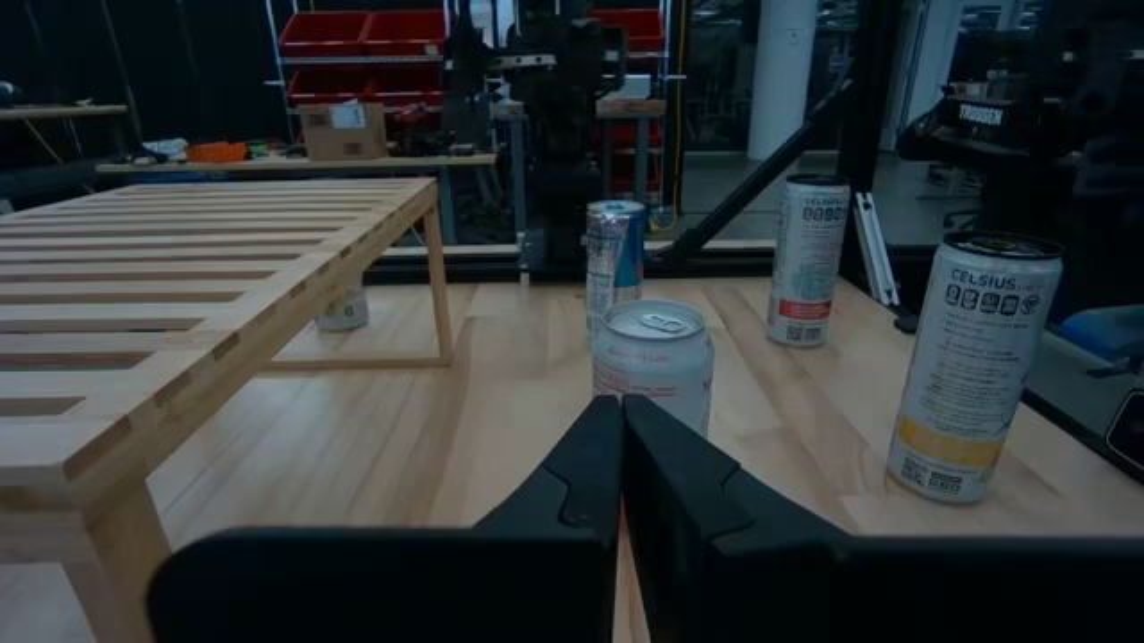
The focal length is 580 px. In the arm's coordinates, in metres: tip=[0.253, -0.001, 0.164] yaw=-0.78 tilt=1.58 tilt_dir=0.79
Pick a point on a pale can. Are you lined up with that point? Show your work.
Pale can: pixel (653, 365)
Spot straight below the gripper: below the picture
Gap right in the picture ≈ 0.026 m
Gap up in the picture ≈ 0.165 m
Picture right, in the arm's axes = (cos(yaw), sin(yaw)) = (cos(-0.78), sin(-0.78)) = (0.711, -0.703)
Picture up, in the arm's axes = (-sin(yaw), cos(yaw)) = (0.703, 0.711)
Move = gap right × picture right + gap up × picture up = 0.026 × (0.711, -0.703) + 0.165 × (0.703, 0.711) = (0.134, 0.099) m
New position = tip + move = (0.253, -0.001) + (0.134, 0.099) = (0.387, 0.098) m
Length of the move = √(0.134² + 0.099²) = 0.167 m
Lined up (within 0.02 m)? 0.167 ≥ 0.02, so no
